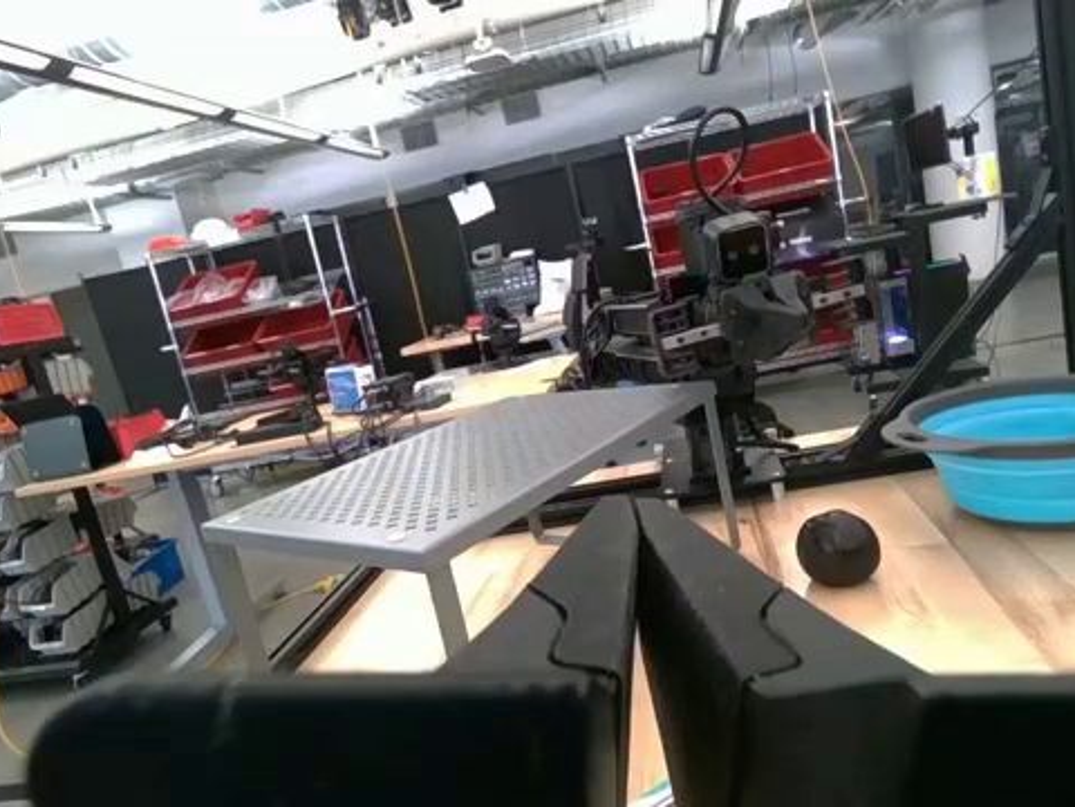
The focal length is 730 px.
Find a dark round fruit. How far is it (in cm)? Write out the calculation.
Position in the image: (840, 552)
Edges: (798, 549), (879, 549)
Apparent size = 879 − 798 = 81 px
Physical size ≈ 5.6 cm
Distance from the camera = focal length × physical size / apparent size = 730 × 5.6 / 81 = 50.5 cm
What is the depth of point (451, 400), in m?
2.194
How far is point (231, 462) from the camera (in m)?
2.158
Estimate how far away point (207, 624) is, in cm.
287.7
